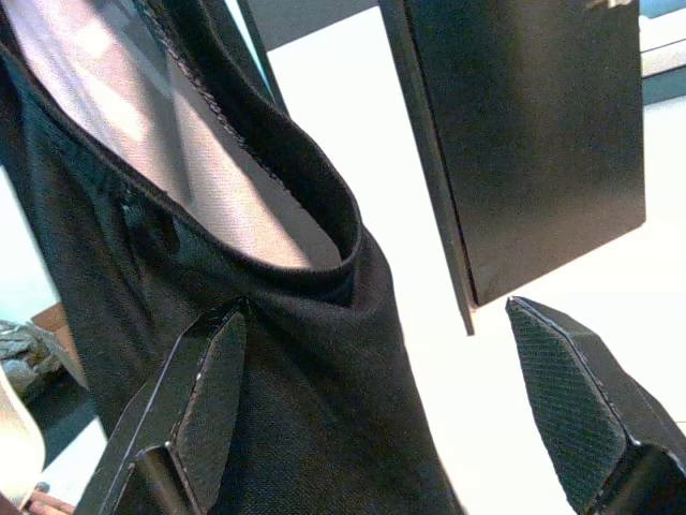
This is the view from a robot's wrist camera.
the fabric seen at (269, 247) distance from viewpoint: 4.6 inches
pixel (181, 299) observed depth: 4.2 inches
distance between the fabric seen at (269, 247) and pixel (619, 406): 3.3 inches
